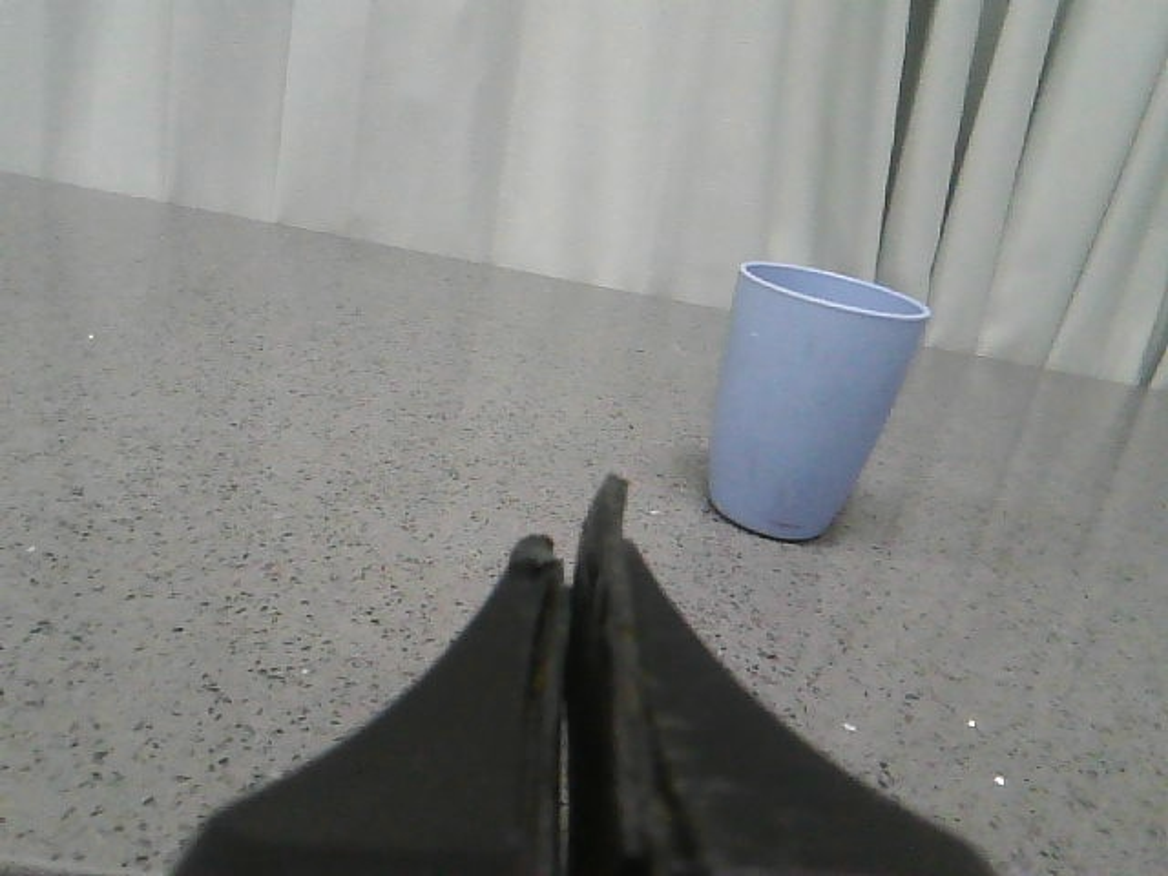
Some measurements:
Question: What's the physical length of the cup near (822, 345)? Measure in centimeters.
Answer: Roughly 12.3 cm at its longest.

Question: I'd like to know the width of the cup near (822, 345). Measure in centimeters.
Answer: roughly 6.6 cm

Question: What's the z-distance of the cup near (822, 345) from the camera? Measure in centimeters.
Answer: Its depth is about 33.9 cm.

